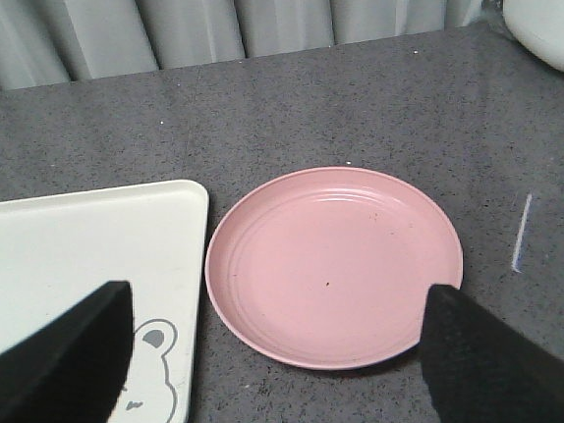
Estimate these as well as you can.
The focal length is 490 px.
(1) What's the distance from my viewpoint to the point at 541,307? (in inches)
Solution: roughly 14.3 in
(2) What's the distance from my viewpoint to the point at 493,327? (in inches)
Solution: roughly 3.8 in
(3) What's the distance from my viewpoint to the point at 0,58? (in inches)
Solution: roughly 27.8 in
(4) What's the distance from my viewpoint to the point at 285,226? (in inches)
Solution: roughly 17.3 in
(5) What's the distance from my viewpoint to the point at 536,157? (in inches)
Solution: roughly 18.8 in
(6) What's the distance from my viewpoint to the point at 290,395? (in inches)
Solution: roughly 13.3 in
